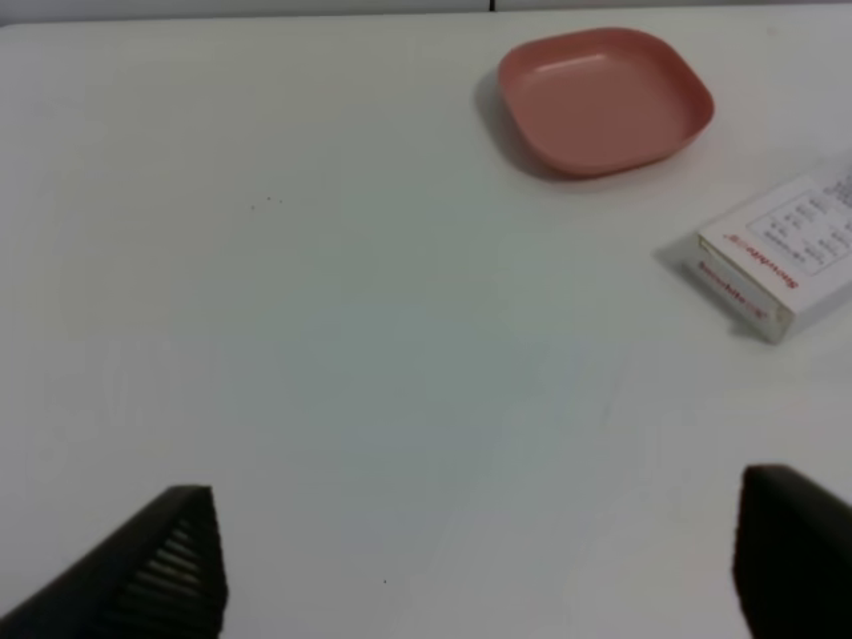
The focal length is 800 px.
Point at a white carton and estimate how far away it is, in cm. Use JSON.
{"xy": [784, 258], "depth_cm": 44.7}
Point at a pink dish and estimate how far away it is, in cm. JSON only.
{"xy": [606, 100], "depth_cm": 57.2}
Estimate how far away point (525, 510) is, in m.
0.381
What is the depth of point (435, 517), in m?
0.379
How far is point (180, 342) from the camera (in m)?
0.444
